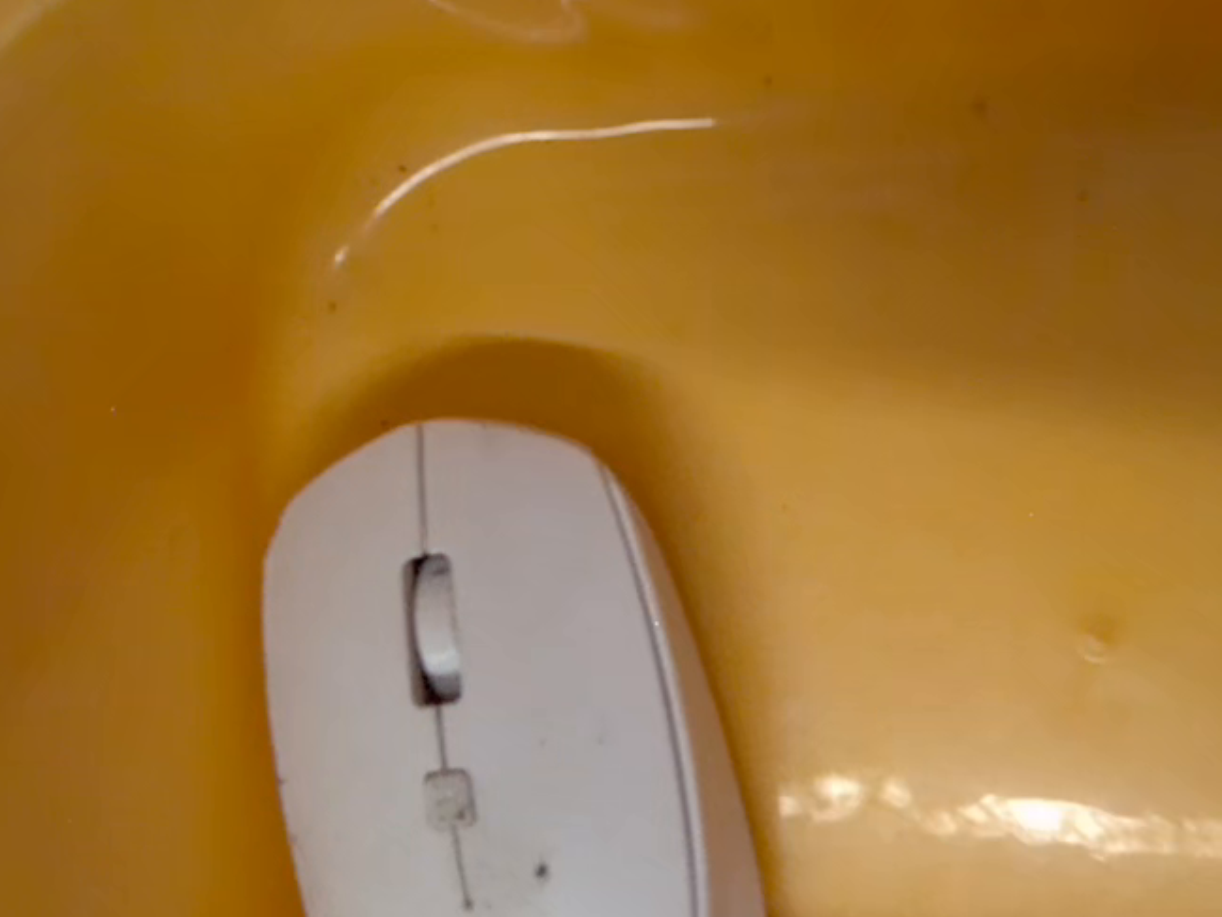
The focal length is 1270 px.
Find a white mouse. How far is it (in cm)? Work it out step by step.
Location: (513, 804)
Edges: (290, 842), (720, 731)
Apparent size = √((720 − 290)² + (842 − 731)²) = 444 px
Physical size ≈ 5.8 cm
Depth = focal length × physical size / apparent size = 1270 × 5.8 / 444 = 16.6 cm
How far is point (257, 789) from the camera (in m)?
0.176
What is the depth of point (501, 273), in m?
0.174
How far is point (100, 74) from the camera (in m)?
0.125
